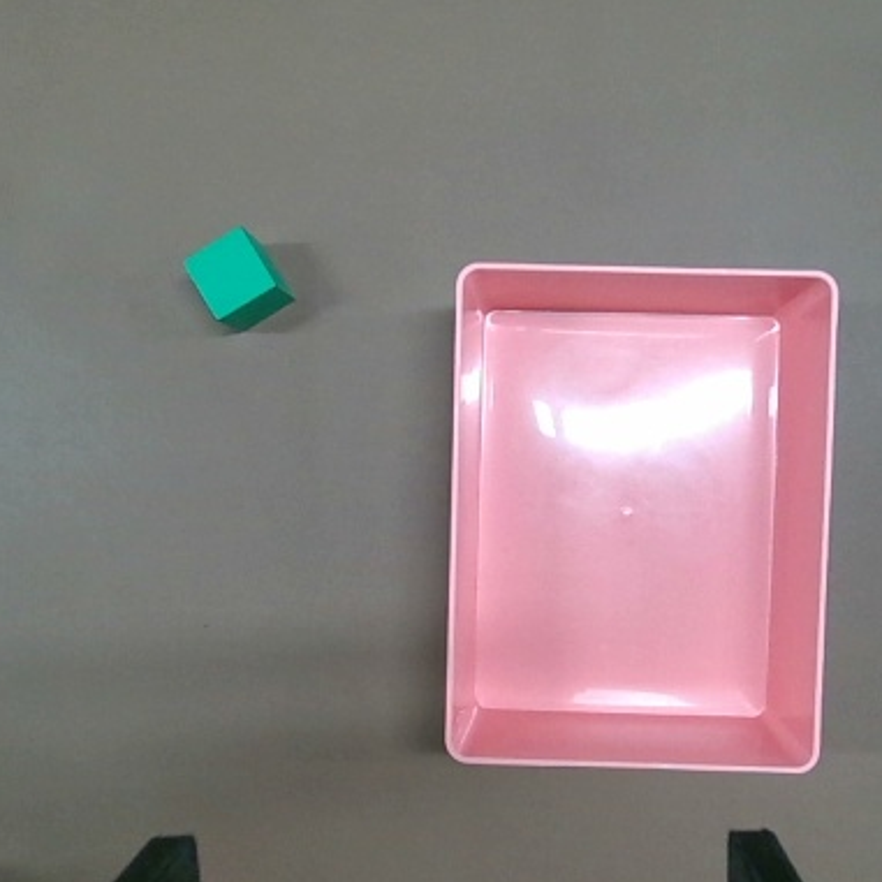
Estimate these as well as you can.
Input: How wide do my fingers need to spread to hold the green cube at pixel (x=237, y=278)? A rough figure will do.
Output: I'd estimate 55 mm.
Input: How far does the camera sit from the pink tray at pixel (x=644, y=445)? A rough figure will do.
Output: I'd say 668 mm.
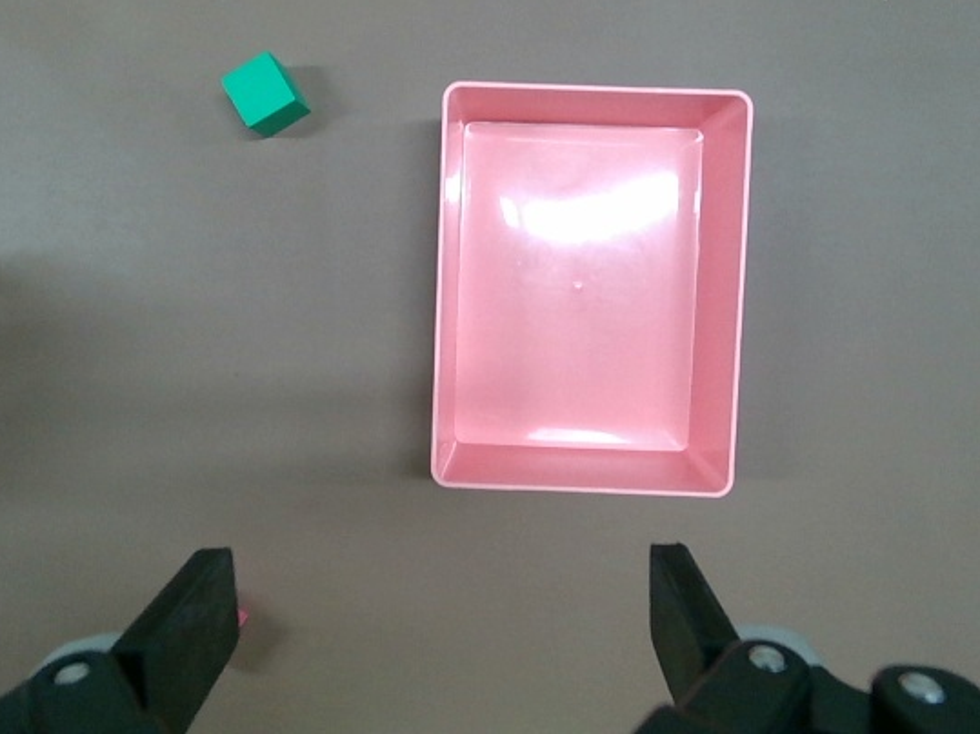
Input: How far does the camera sit from the green cube at pixel (x=260, y=89)? A rough figure will do.
Output: I'd say 601 mm.
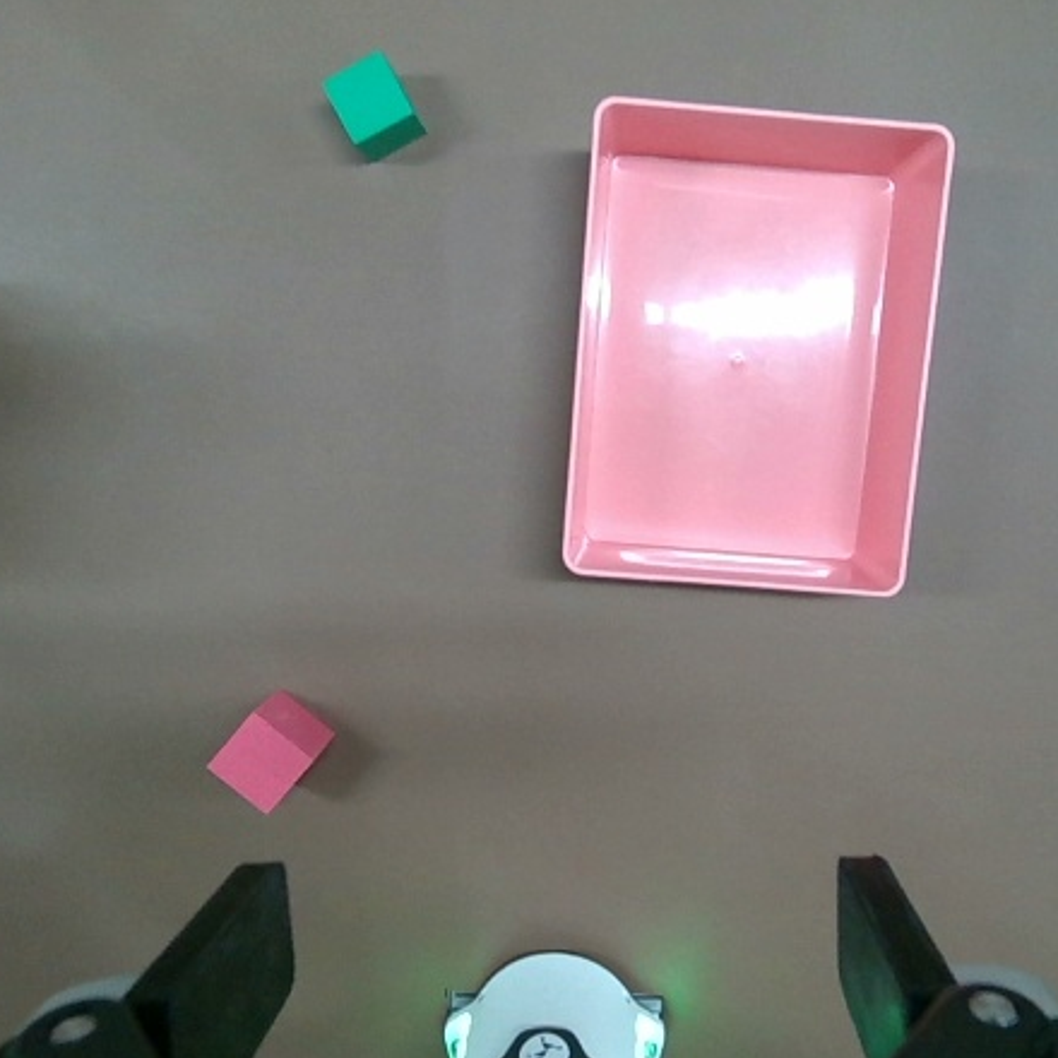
Input: How far does the camera sit from the pink plastic bin at pixel (x=761, y=258)? A rough figure will do.
Output: I'd say 722 mm.
